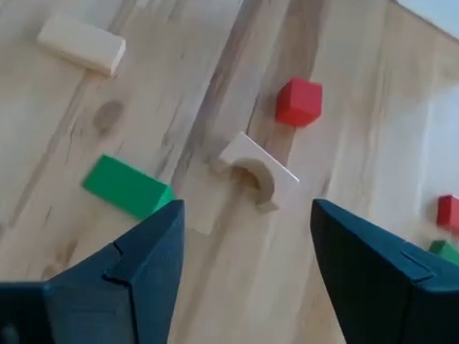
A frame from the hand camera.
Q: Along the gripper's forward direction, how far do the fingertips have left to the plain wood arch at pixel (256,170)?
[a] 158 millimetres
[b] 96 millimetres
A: [a] 158 millimetres
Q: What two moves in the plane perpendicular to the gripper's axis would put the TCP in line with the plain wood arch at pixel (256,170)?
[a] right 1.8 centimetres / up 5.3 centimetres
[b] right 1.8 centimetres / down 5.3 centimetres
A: [b] right 1.8 centimetres / down 5.3 centimetres
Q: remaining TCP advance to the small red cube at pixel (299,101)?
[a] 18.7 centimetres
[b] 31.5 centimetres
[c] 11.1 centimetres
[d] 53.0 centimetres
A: [a] 18.7 centimetres
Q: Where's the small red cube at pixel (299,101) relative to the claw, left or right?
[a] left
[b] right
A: [b] right
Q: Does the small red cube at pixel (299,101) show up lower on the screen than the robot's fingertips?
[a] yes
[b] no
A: [b] no
